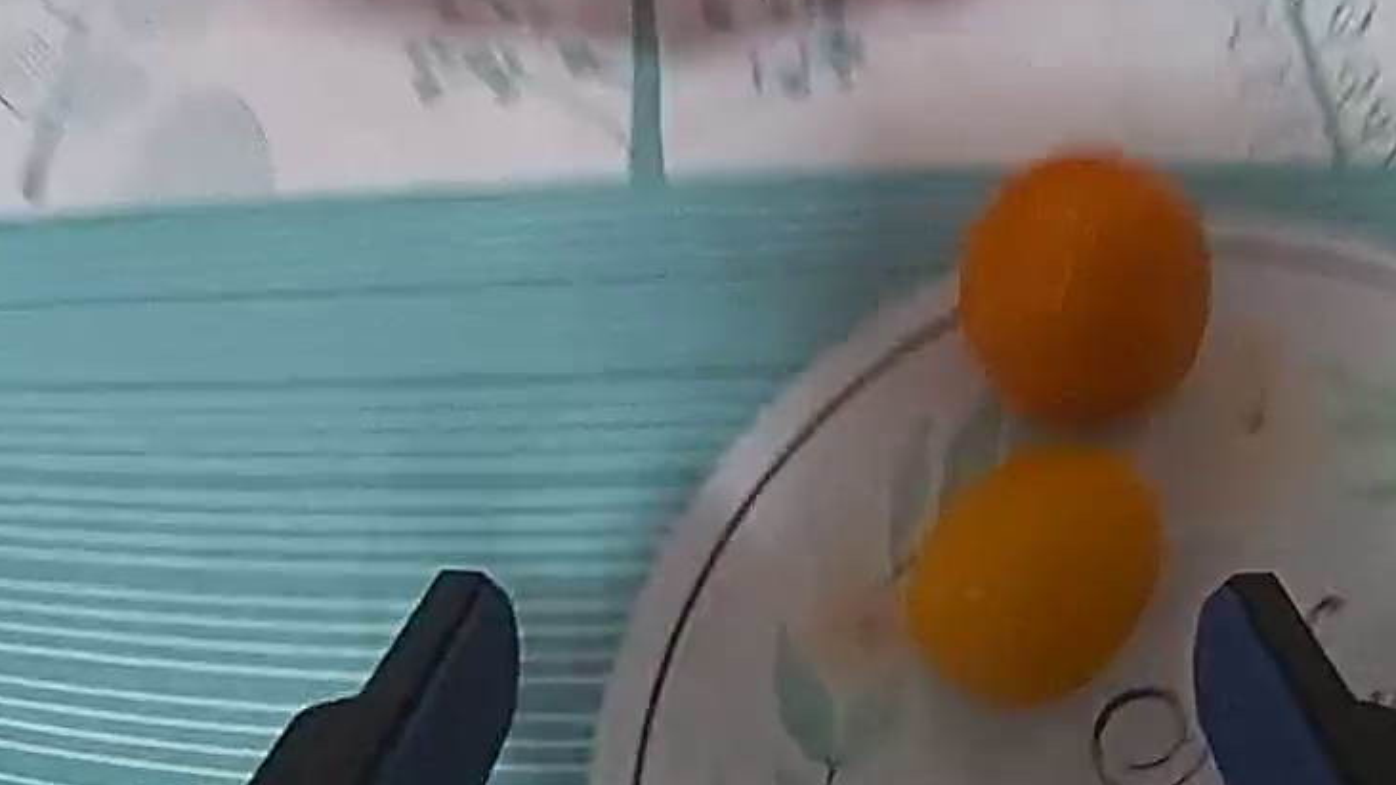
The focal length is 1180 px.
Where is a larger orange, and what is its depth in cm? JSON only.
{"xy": [1087, 260], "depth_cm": 15.5}
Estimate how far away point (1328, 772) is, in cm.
8.2
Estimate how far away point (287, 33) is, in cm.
21.1
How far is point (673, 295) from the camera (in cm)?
18.9
